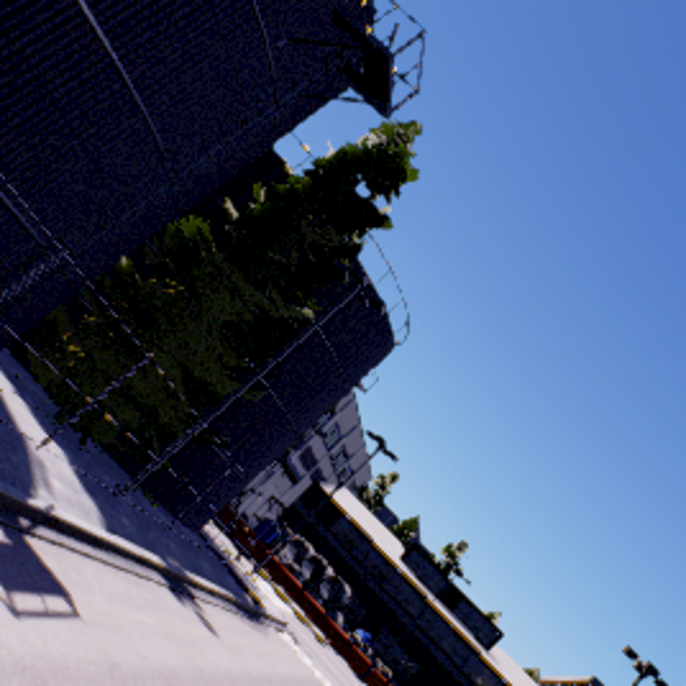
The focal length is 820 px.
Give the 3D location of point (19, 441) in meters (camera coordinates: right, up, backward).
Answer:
(-6.68, -1.97, -18.62)

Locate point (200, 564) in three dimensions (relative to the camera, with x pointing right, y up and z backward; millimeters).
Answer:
(-4853, -7805, -31212)

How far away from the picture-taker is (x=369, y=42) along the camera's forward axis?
59.5 ft

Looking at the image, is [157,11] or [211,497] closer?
[157,11]

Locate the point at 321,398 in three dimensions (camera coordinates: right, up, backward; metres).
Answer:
(-0.73, -2.31, -37.75)

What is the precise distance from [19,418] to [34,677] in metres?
12.6

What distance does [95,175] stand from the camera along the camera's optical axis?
17187mm

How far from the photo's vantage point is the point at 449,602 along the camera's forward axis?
72364 millimetres

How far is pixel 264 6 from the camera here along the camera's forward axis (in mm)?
17039

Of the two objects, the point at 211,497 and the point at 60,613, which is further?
the point at 211,497

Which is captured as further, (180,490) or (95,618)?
(180,490)

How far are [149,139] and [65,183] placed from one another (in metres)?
1.94

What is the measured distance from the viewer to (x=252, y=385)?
28.8m

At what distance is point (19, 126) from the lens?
50.1 ft

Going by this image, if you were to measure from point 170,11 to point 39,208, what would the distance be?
15.2 feet

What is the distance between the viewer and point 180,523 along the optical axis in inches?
1404

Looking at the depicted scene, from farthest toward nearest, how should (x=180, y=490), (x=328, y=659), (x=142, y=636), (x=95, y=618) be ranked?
1. (x=328, y=659)
2. (x=180, y=490)
3. (x=142, y=636)
4. (x=95, y=618)

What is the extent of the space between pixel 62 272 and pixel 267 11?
7.33 m

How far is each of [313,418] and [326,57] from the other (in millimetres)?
22452

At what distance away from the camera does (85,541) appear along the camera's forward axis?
53.8ft

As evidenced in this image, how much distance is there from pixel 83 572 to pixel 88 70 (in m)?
8.86

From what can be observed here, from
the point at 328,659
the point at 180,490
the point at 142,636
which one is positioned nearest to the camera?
the point at 142,636

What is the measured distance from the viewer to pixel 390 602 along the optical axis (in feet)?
230
